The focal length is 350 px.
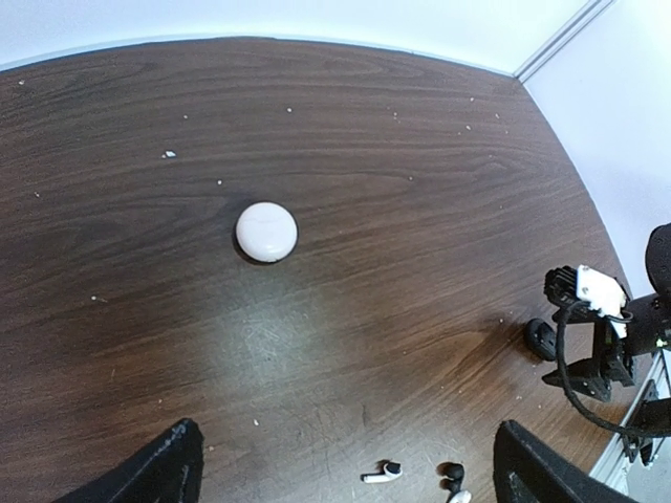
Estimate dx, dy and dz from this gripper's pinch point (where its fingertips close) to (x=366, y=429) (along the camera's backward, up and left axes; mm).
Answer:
(-173, -83, -16)

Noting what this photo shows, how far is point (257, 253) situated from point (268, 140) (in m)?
0.13

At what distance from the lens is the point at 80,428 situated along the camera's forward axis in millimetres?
180

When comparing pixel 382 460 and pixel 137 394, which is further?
pixel 382 460

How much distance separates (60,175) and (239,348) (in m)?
0.22

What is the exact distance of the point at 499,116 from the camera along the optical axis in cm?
54.9

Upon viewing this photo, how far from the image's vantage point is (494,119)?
53.3 cm

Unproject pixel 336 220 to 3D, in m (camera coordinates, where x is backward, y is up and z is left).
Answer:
(-0.326, 0.039, 0.008)

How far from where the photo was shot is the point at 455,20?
491 mm

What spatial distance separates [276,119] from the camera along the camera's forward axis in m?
0.34

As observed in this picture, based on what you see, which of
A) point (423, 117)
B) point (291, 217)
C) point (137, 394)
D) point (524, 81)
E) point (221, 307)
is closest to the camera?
point (137, 394)

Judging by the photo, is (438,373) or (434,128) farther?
(434,128)

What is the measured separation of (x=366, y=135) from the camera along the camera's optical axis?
15.17 inches

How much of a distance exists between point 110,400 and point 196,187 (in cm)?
18.6

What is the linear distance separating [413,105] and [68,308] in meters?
0.46

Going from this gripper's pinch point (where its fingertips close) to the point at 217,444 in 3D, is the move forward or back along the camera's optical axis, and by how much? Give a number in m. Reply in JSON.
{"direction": "forward", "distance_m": 0.125}

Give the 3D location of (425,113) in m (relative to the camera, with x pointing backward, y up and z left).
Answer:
(-0.450, 0.205, -0.111)

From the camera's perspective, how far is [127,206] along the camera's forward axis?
249 millimetres

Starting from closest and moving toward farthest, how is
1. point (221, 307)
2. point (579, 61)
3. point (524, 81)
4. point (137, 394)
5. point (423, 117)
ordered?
point (137, 394)
point (221, 307)
point (423, 117)
point (579, 61)
point (524, 81)

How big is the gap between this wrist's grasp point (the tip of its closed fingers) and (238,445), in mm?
171

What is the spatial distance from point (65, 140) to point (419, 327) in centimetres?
37.7

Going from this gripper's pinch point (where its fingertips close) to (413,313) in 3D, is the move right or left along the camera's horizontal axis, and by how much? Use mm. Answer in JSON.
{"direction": "right", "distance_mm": 63}

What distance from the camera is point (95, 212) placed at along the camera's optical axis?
0.775 feet

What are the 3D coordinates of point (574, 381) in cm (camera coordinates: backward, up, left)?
(-28.9, -12.0, -23.0)

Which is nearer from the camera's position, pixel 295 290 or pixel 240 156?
pixel 295 290

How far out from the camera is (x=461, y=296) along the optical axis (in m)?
0.36

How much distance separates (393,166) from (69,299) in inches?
13.46
